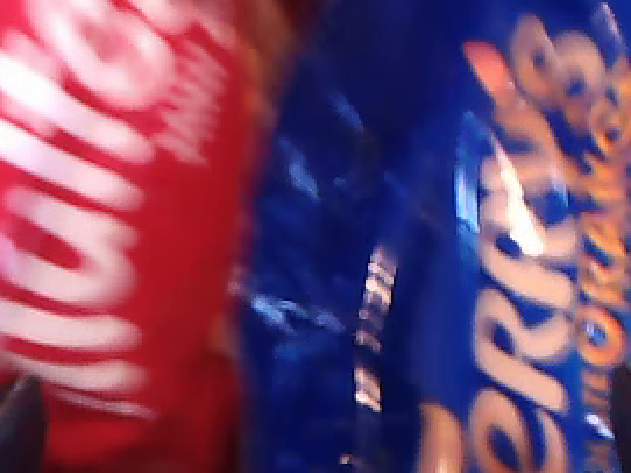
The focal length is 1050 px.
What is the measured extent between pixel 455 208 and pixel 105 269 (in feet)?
0.164

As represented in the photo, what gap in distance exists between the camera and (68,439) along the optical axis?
14.9 centimetres

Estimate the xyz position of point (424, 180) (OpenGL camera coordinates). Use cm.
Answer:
(1.6, 0.8, -15.1)

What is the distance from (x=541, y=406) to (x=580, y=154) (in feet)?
0.130

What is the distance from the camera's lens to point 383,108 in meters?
0.150

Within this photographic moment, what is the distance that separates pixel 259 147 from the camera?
14.8 cm

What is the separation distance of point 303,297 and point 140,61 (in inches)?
1.52

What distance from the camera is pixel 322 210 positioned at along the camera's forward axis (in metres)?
0.146

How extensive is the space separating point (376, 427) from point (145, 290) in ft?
0.119

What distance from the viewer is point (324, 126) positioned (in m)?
0.146

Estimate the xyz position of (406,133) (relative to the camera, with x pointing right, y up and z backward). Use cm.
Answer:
(1.3, 1.5, -15.2)

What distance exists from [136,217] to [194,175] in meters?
0.010

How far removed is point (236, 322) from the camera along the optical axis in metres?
0.141

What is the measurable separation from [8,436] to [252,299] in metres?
0.037

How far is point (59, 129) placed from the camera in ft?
0.440

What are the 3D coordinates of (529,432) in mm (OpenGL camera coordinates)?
(29, -26, -144)

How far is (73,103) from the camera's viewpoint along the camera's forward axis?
0.442ft

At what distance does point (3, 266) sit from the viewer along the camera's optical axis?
0.439 feet
